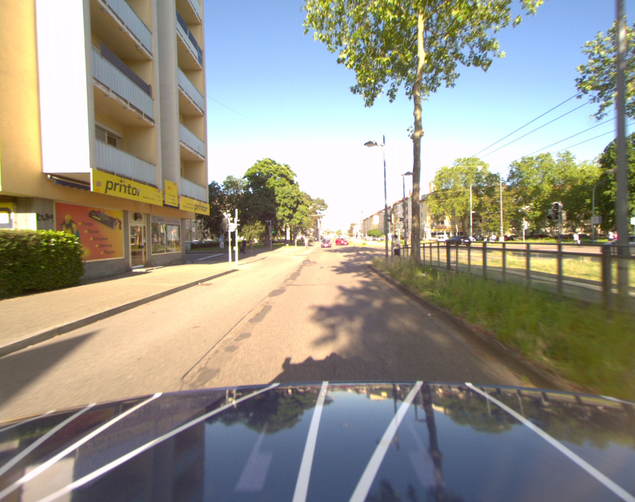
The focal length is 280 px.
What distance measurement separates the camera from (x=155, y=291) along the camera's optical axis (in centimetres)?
904

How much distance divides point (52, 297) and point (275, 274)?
24.8 ft

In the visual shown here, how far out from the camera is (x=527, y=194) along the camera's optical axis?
55.6 metres

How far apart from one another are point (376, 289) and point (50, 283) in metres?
9.73

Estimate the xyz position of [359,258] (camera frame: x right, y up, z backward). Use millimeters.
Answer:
(3311, -558, -21337)

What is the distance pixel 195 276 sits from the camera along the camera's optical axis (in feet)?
40.6

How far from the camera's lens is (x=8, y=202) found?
352 inches

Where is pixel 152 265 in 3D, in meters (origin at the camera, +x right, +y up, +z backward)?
(-8.89, -0.75, -15.48)

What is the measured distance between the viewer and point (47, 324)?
5.80m

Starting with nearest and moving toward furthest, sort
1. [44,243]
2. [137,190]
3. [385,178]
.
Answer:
[44,243] < [137,190] < [385,178]

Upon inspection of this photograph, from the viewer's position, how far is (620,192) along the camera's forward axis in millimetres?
3392

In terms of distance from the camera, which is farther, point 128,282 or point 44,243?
point 128,282

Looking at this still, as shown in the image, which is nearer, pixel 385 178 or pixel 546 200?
pixel 385 178

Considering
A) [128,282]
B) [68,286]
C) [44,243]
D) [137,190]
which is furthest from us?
[137,190]

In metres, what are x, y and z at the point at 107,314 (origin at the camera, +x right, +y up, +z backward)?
(-4.66, -1.41, -6.43)

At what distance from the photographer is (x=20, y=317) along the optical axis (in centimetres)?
613

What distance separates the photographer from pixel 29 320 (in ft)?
19.7

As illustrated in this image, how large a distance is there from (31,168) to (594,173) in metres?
80.0

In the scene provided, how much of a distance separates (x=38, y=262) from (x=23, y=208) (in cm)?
240

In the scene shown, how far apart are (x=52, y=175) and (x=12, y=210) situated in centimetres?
163

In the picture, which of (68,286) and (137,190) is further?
(137,190)

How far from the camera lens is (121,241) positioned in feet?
42.8

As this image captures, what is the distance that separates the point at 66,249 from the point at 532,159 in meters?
76.3
